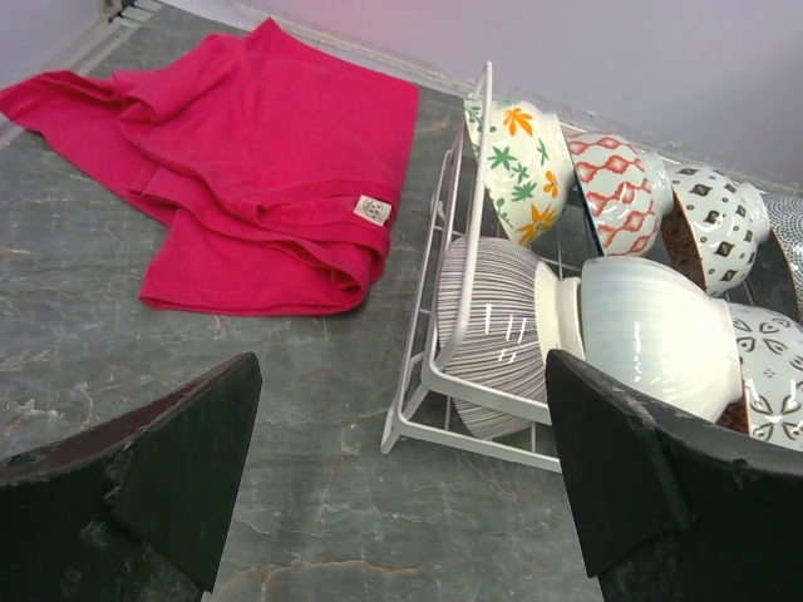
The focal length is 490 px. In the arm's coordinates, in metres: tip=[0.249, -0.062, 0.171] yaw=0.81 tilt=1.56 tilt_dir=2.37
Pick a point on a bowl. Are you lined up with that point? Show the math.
Bowl: at (622, 182)
Where the gripper would land if it went straight down: (327, 512)
Gap right in the picture ≈ 0.161 m
Gap up in the picture ≈ 0.183 m
Picture right, in the arm's axes = (cos(yaw), sin(yaw)) = (cos(0.81), sin(0.81)) = (0.689, 0.724)
Picture up, in the arm's axes = (-sin(yaw), cos(yaw)) = (-0.724, 0.689)
Move = gap right × picture right + gap up × picture up = 0.161 × (0.689, 0.724) + 0.183 × (-0.724, 0.689) = (-0.022, 0.243) m
Goal = tip + move = (0.249, -0.062) + (-0.022, 0.243) = (0.227, 0.181) m
Length of the move = √((-0.022)² + 0.243²) = 0.244 m
Lined up (within 0.02 m)? 0.244 ≥ 0.02, so no
